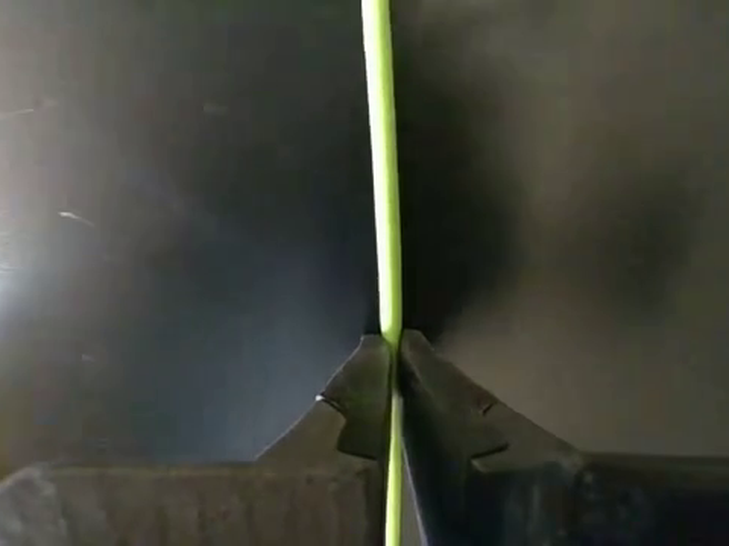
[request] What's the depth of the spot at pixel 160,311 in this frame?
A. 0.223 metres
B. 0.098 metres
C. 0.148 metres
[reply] B
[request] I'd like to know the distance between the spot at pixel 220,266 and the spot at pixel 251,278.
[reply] 0.006 metres
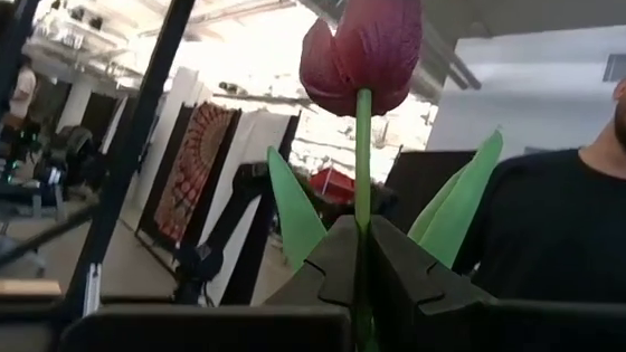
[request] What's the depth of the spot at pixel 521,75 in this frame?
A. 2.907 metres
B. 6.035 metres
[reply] A
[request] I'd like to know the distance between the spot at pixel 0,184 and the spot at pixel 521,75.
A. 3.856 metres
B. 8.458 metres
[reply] A
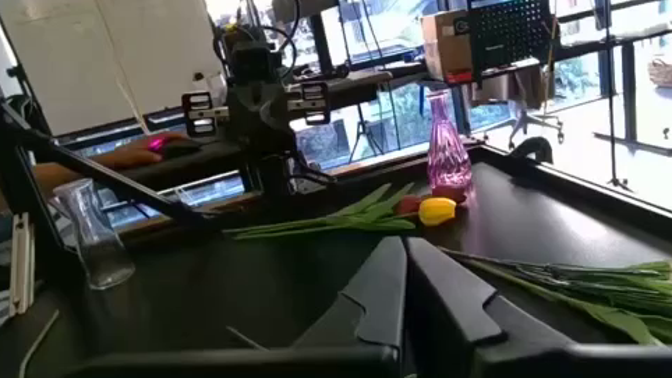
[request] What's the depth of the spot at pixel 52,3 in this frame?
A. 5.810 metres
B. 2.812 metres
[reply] B
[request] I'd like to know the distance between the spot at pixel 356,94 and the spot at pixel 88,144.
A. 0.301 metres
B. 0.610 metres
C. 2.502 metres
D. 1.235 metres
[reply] C
